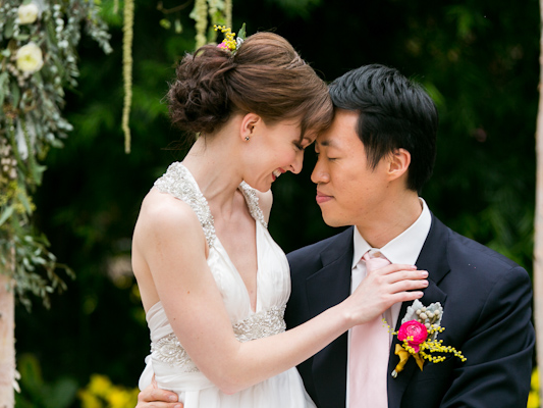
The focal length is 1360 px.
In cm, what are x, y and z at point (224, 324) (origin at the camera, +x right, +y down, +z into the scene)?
(-15, 39, 436)

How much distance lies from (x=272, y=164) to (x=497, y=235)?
4.06 m

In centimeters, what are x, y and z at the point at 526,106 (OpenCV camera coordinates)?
(170, -65, 914)

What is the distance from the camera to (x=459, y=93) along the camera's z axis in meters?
8.94

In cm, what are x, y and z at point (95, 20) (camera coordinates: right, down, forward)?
(-80, -83, 618)

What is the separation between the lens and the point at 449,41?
9113 millimetres

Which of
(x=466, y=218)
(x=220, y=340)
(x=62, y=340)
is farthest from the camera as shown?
(x=62, y=340)

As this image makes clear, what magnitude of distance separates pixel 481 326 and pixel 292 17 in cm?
449

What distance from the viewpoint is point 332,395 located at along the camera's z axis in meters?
5.20

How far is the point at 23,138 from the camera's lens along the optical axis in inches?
235

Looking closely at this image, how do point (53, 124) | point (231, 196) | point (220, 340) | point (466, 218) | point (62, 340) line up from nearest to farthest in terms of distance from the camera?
point (220, 340), point (231, 196), point (53, 124), point (466, 218), point (62, 340)

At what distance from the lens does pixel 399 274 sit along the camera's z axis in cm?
471

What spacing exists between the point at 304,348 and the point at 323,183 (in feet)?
3.50

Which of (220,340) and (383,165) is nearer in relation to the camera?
(220,340)

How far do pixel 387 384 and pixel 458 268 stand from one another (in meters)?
0.50

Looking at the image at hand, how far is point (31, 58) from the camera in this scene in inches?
226

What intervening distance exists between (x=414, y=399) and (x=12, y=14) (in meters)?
2.38

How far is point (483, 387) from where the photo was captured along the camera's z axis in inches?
181

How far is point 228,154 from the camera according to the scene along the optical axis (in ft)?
15.7

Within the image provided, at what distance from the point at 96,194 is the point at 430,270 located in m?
5.35

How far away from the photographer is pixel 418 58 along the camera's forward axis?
938cm

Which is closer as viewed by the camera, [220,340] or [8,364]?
[220,340]
